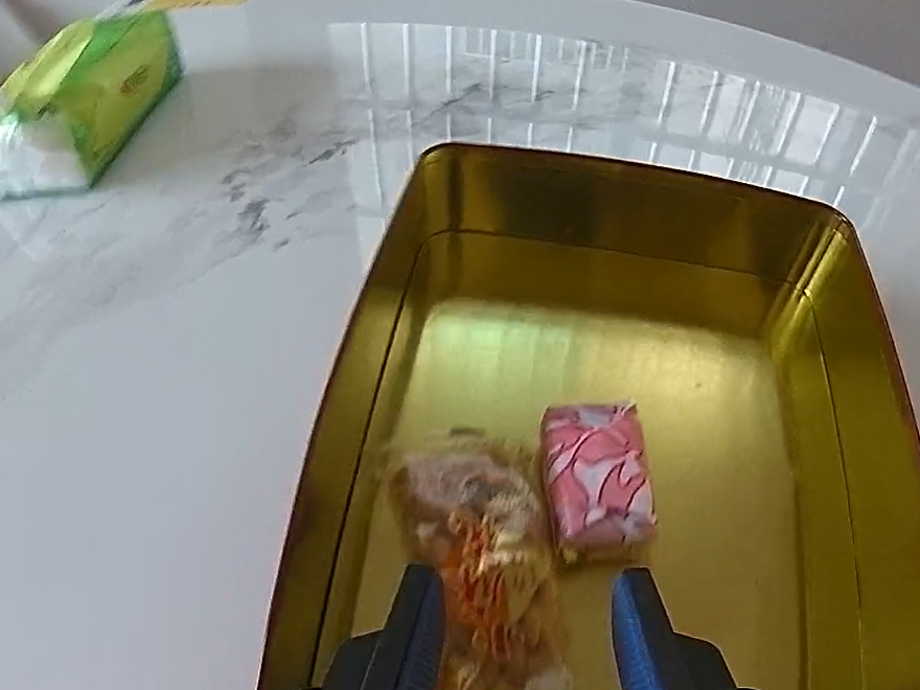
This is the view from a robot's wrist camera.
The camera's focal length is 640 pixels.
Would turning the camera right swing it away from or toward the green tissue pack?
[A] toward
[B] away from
[B] away from
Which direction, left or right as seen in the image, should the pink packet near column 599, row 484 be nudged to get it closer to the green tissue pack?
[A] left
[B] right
[A] left
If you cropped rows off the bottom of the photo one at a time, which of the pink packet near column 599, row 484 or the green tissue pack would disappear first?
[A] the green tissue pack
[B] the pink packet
[B] the pink packet
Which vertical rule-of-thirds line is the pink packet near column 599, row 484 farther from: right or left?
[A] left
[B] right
[A] left
